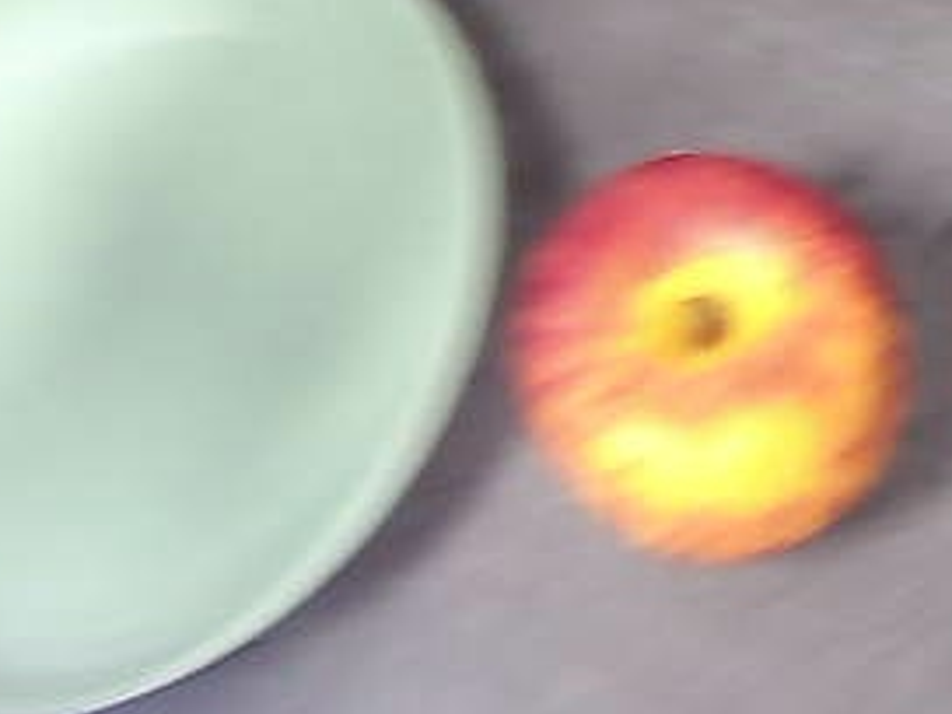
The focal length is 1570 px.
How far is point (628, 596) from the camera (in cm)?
31.7
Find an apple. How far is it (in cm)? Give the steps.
Pixel: (708, 330)
Edges: (570, 210), (860, 499)
Size in the image = √((860 − 570)² + (499 − 210)²) = 409 px
Actual size ≈ 7.2 cm
Distance = focal length × actual size ÷ size in the image = 1570 × 7.2 ÷ 409 = 27.6 cm
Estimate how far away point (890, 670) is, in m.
0.296
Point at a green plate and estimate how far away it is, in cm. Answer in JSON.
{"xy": [117, 236], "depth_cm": 38.8}
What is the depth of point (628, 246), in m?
0.278
